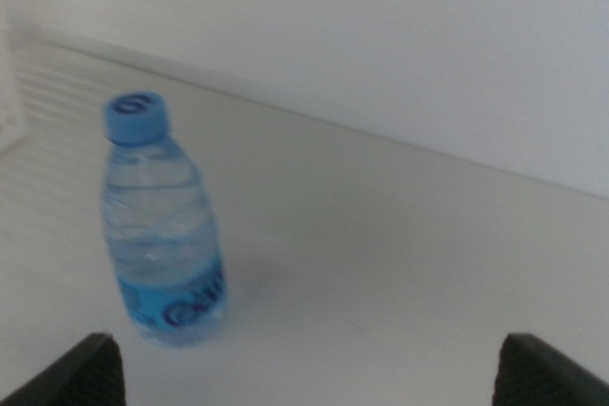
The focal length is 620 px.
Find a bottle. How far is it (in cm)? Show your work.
Pixel: (160, 231)
Edges: (105, 233), (209, 205)
Size in pixels = sqrt((209 - 105)^2 + (233 - 205)^2) = 108 px
Physical size: about 5.9 cm
Depth = focal length * physical size / size in pixels = 620 * 5.9 / 108 = 33.9 cm
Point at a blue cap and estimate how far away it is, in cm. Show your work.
Pixel: (136, 120)
Edges: (105, 123), (165, 115)
Size in pixels = sqrt((165 - 105)^2 + (123 - 115)^2) = 61 px
Physical size: about 3.0 cm
Depth = focal length * physical size / size in pixels = 620 * 3.0 / 61 = 30.5 cm
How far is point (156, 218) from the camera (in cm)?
33.5
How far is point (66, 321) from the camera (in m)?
0.427
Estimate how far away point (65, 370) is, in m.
0.097
